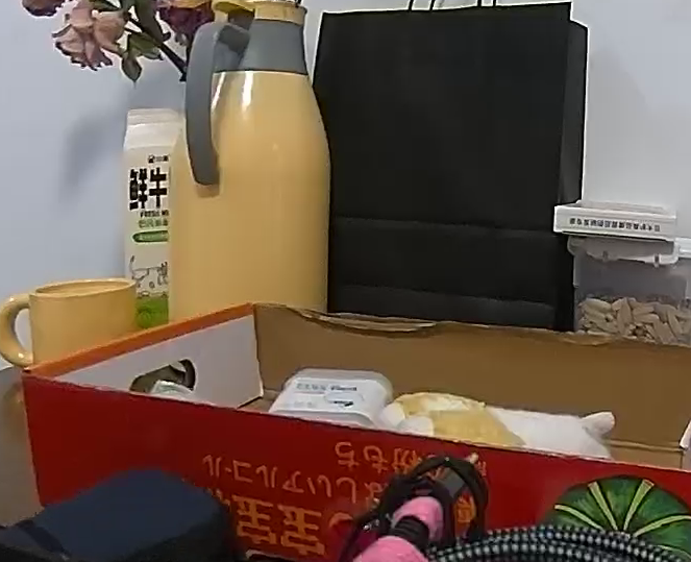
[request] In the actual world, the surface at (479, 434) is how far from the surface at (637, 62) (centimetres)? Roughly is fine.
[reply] Around 53 centimetres.
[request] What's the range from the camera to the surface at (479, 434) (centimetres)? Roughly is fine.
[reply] It's 30 centimetres away.
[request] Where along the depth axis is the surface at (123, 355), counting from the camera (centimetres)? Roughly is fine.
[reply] The surface at (123, 355) sits about 43 centimetres away.
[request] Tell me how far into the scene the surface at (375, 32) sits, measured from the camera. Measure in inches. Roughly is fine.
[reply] The depth is 28 inches.
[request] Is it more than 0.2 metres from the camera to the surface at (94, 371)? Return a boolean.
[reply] true
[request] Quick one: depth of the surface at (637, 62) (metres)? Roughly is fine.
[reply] The surface at (637, 62) sits about 0.70 metres away.
